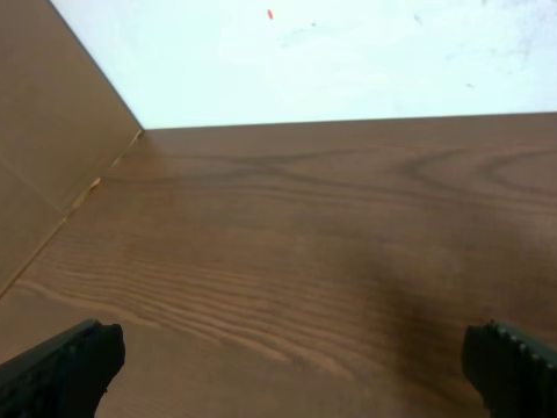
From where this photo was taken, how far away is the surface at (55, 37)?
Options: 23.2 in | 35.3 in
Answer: 23.2 in
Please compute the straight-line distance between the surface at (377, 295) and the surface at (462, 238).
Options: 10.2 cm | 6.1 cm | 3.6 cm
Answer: 10.2 cm
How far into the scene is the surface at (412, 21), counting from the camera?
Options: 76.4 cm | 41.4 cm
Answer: 41.4 cm
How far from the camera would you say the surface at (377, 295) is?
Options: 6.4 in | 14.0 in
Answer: 14.0 in
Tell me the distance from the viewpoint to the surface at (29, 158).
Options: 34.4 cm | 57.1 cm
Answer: 57.1 cm
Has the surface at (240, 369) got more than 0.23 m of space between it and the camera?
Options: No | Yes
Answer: Yes
